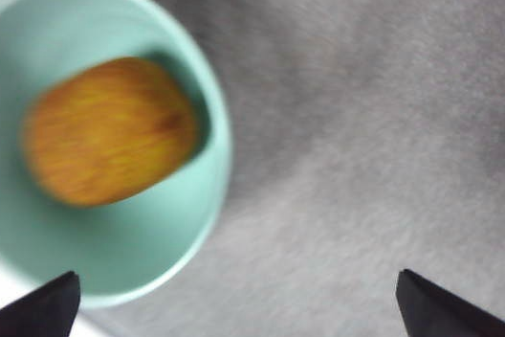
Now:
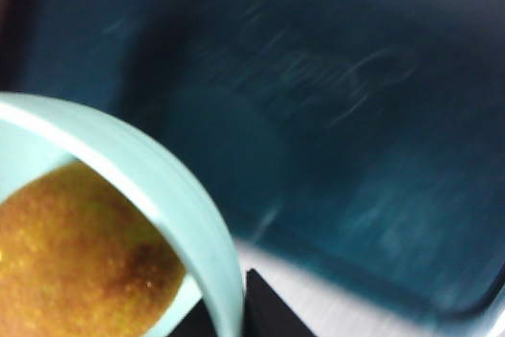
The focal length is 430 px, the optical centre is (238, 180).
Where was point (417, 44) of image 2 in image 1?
out of view
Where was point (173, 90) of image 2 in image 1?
out of view
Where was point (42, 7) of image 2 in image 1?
out of view
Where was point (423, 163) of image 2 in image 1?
out of view
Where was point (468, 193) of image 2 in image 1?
out of view
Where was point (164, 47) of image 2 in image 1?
out of view
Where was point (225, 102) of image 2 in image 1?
out of view
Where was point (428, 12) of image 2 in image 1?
out of view
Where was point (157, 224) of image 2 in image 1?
moved
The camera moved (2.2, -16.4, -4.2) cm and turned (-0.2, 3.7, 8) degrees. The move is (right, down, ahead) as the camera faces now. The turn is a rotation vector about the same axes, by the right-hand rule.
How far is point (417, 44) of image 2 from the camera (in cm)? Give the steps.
Same point in image 1: out of view, so can't triangulate
Estimated depth: about 17.8 cm
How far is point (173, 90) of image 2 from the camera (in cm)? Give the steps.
Same point in image 1: out of view, so can't triangulate
Estimated depth: about 19.6 cm
